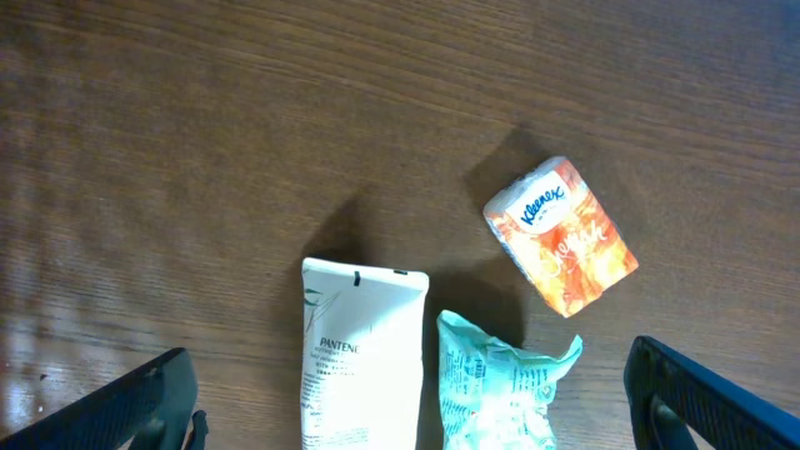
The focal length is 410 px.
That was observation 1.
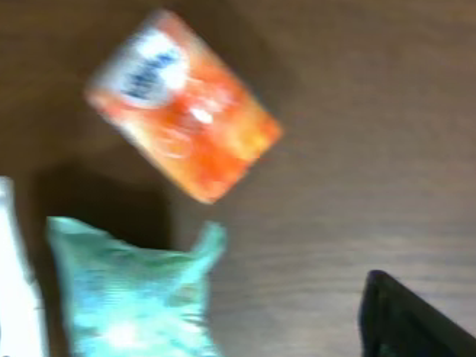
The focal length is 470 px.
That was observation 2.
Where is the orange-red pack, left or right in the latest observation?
left
